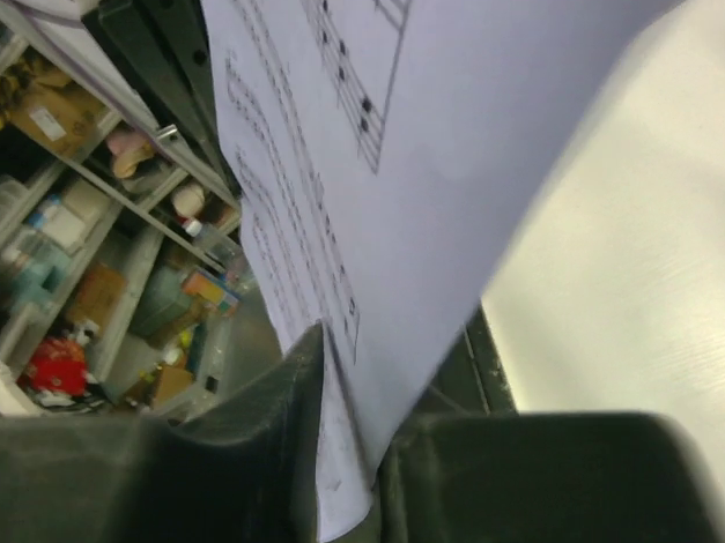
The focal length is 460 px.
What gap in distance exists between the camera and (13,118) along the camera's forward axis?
199.2 cm

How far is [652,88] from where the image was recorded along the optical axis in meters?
0.597

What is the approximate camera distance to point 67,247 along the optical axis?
2.185 m

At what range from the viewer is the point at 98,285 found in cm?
223.5

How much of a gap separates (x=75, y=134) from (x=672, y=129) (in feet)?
7.756

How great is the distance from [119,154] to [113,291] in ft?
2.235

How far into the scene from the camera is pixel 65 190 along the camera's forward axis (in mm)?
2308

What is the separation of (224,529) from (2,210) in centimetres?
262.7

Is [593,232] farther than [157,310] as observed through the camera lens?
No

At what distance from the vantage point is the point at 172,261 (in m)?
2.472

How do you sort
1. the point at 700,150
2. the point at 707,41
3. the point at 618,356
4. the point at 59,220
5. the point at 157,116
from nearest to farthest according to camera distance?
the point at 157,116, the point at 618,356, the point at 700,150, the point at 707,41, the point at 59,220

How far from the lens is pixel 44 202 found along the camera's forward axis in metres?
2.201

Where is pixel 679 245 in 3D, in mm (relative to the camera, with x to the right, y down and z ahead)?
(323, -27, 455)

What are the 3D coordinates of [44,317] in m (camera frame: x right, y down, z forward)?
(-1.381, 0.198, 1.957)

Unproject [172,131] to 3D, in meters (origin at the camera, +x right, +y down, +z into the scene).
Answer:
(-0.126, -0.093, 0.300)

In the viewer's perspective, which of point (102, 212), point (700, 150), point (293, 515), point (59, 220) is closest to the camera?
point (293, 515)

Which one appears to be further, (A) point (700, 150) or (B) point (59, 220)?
(B) point (59, 220)

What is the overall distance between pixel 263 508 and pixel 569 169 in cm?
64.3

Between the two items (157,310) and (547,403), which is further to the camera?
(157,310)

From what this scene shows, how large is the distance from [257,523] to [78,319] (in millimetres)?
2399

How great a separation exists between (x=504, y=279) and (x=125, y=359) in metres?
2.025

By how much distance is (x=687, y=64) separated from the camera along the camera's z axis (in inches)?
22.97

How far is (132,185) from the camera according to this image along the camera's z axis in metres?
2.317
